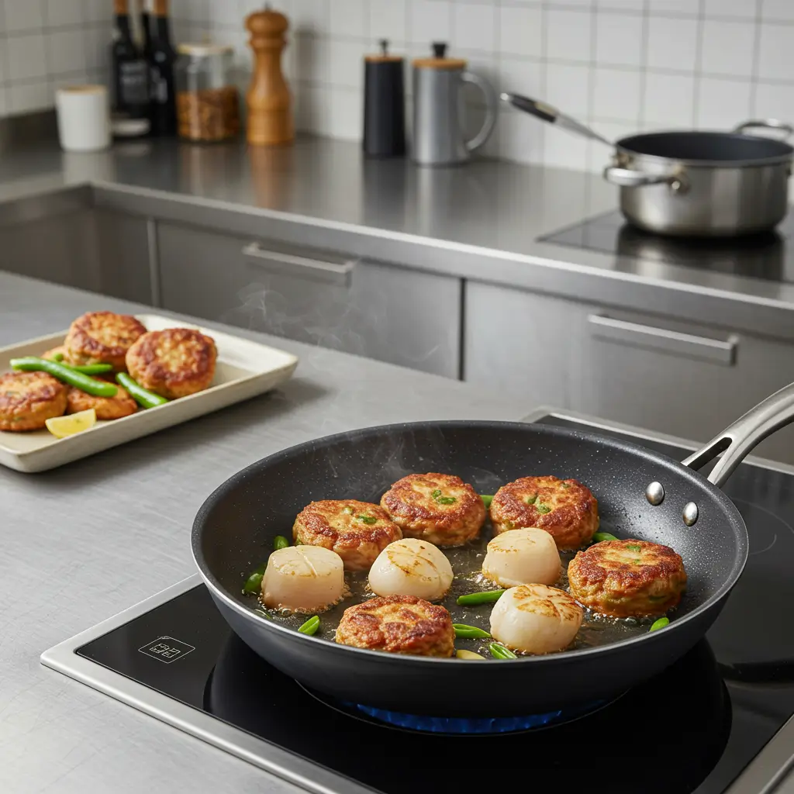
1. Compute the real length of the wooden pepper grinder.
22 centimetres
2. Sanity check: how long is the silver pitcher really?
18 centimetres
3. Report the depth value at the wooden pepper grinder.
279 centimetres
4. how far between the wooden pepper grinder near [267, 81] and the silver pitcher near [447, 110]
33 centimetres
